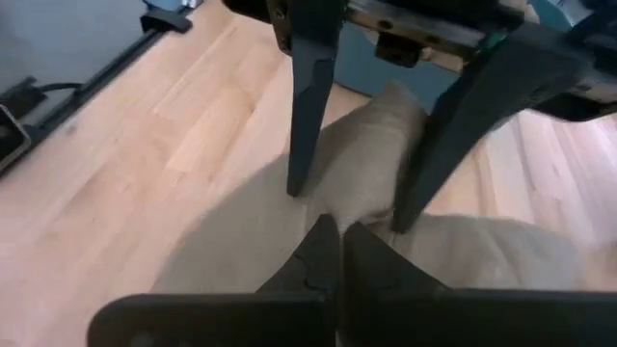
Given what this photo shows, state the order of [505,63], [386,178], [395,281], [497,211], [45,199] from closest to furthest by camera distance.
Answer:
[395,281] < [505,63] < [386,178] < [45,199] < [497,211]

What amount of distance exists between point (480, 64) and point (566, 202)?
343mm

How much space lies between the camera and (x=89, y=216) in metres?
0.24

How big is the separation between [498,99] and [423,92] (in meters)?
0.27

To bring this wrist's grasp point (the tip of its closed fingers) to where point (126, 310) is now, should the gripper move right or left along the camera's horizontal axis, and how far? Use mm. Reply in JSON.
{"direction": "left", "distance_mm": 31}

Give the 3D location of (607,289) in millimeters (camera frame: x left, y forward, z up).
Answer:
(-279, 288, -106)

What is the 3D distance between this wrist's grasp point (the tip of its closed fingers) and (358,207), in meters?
0.01

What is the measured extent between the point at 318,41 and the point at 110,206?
21.9 centimetres

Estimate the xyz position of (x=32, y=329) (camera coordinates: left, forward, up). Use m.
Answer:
(0.167, 0.188, -0.094)

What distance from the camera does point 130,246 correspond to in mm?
229

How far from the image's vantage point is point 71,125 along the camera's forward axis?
28.3 centimetres

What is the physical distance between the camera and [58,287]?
204 mm

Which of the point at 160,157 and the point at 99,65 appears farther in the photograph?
the point at 99,65

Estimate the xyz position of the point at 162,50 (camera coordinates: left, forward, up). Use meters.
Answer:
(0.175, 0.375, 0.151)

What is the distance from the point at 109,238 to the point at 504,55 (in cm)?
26.1

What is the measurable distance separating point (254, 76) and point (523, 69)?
32.0cm

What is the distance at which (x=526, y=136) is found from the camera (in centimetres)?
41.2

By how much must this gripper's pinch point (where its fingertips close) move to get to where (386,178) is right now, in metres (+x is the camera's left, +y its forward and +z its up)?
(-0.020, 0.012, 0.017)

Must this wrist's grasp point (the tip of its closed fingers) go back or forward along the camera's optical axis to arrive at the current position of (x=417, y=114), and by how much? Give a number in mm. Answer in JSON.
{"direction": "forward", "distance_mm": 27}

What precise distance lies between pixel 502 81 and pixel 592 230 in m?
0.34

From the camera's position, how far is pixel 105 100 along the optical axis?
12.20 inches

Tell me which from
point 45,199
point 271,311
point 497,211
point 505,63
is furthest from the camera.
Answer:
point 497,211

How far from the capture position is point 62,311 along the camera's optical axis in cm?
19.6

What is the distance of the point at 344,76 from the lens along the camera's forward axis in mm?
388

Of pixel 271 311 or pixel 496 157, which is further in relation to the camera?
pixel 496 157

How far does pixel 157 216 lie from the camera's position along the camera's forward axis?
24.7cm

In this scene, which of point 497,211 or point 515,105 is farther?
point 497,211
